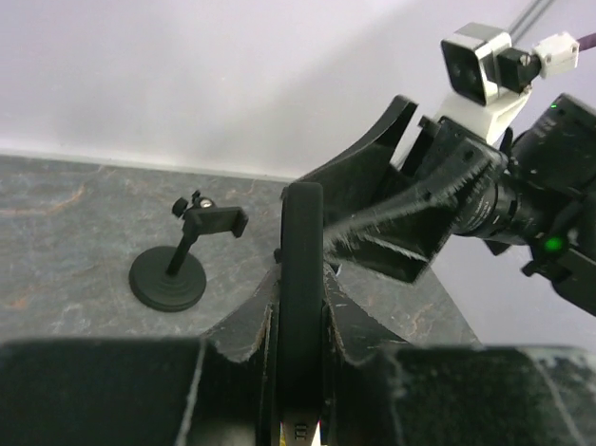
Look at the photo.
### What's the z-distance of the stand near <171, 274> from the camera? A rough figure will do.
55 cm

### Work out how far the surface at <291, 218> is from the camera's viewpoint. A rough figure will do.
12 cm

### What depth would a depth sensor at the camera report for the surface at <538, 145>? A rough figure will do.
27 cm

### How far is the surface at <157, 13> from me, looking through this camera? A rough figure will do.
54 cm

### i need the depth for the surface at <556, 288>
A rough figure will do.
28 cm

